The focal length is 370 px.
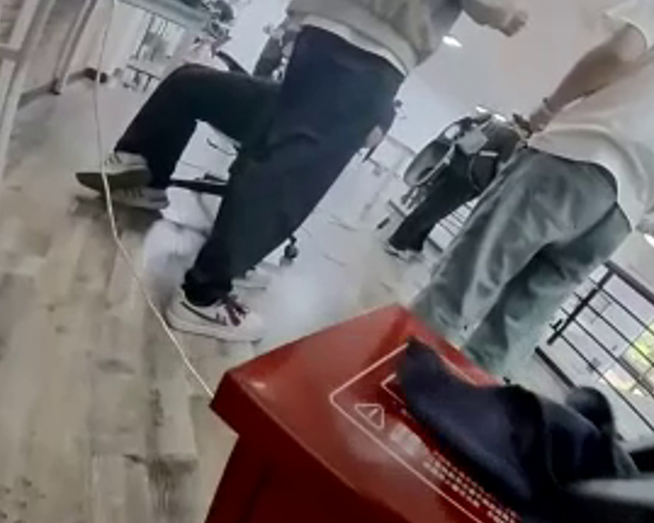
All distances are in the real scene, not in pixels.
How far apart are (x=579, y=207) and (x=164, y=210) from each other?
155.9cm

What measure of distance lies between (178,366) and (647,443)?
38.19 inches

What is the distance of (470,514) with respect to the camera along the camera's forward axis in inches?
5.68

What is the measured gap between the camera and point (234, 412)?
0.580ft

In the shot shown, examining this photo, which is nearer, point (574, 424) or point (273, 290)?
point (574, 424)

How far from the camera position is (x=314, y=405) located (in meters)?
0.182

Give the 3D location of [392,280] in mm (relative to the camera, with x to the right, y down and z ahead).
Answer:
(400, 112, 2329)

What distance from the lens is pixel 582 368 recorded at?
2.524m

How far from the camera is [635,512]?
103 millimetres

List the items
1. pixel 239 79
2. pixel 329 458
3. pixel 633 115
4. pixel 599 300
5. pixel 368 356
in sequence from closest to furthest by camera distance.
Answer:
1. pixel 329 458
2. pixel 368 356
3. pixel 633 115
4. pixel 239 79
5. pixel 599 300

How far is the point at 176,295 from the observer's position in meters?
1.110

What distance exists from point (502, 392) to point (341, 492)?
115mm

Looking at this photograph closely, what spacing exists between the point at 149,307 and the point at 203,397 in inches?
13.89

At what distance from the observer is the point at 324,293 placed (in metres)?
1.708

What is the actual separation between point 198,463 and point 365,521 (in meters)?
0.678

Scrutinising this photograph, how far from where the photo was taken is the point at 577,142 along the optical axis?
731 millimetres

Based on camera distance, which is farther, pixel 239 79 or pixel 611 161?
pixel 239 79

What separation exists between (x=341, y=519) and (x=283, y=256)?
5.620 ft

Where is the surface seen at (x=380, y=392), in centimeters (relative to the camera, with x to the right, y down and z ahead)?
(2.9, 7.7, 20.9)

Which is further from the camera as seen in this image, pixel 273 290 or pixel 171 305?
pixel 273 290

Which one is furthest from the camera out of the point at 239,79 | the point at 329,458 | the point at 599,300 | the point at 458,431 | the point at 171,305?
the point at 599,300

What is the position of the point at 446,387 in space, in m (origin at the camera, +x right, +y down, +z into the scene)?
(0.070, 0.075, 0.207)

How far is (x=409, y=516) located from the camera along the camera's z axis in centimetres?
13.5
